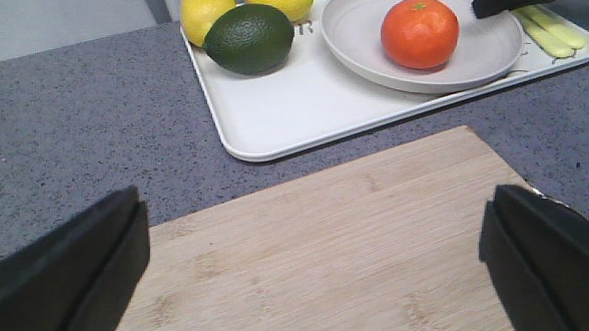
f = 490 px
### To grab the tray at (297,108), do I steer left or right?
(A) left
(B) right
(A)

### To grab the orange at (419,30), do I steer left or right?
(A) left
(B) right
(B)

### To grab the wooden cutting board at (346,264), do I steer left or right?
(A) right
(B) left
(A)

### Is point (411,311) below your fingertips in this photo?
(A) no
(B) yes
(B)

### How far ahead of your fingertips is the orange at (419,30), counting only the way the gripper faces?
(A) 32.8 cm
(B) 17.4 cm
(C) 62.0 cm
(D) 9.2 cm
(A)

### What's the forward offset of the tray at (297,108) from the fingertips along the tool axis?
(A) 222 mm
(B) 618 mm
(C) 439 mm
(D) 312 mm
(D)

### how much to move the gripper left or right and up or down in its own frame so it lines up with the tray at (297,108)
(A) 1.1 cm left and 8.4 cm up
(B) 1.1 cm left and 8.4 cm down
(B)

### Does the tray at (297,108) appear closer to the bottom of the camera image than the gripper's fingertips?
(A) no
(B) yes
(A)

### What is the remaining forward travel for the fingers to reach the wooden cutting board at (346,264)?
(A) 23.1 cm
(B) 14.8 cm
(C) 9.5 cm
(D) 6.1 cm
(B)

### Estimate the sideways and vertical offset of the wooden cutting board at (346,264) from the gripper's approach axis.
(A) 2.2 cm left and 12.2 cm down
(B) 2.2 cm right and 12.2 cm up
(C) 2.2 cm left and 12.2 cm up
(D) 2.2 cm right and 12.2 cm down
(D)

